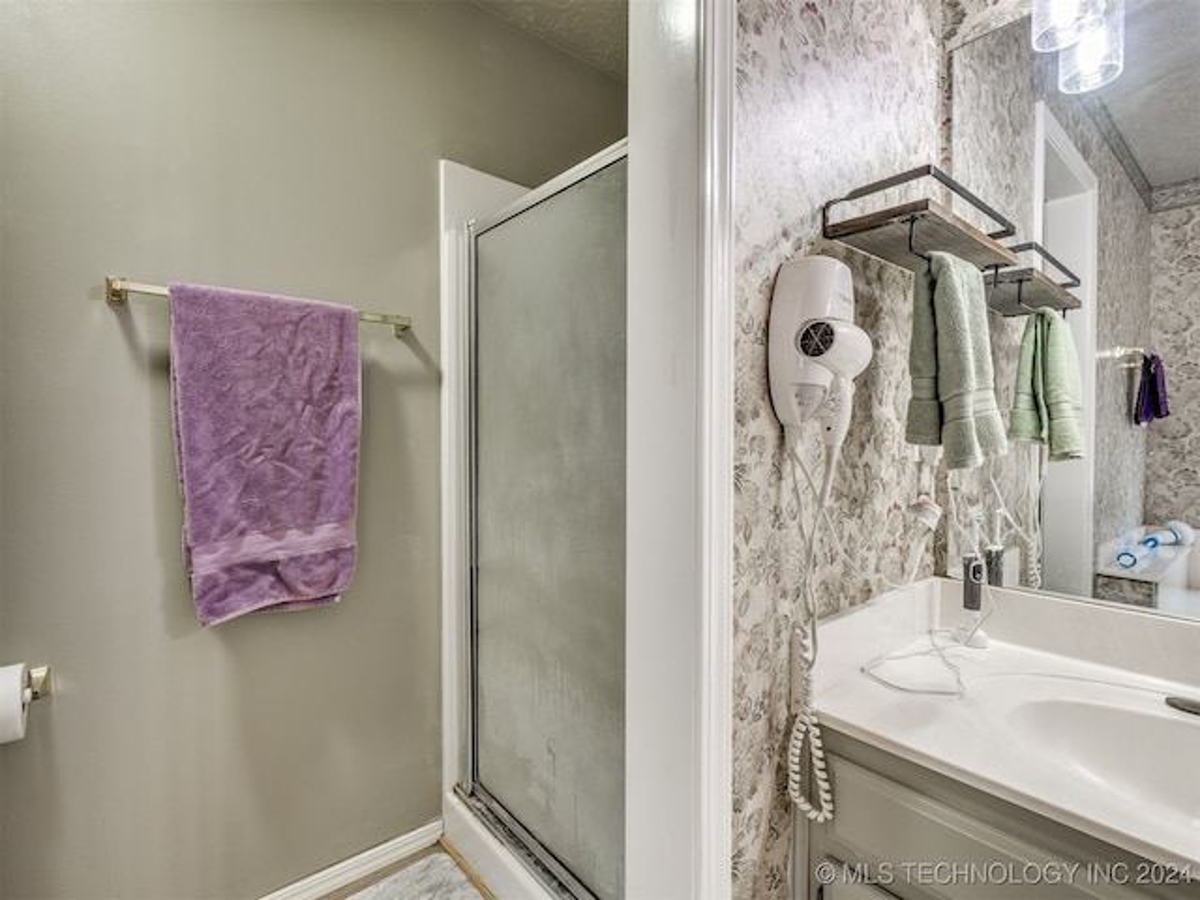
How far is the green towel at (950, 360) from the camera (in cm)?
97.4
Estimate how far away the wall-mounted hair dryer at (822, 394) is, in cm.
87.7
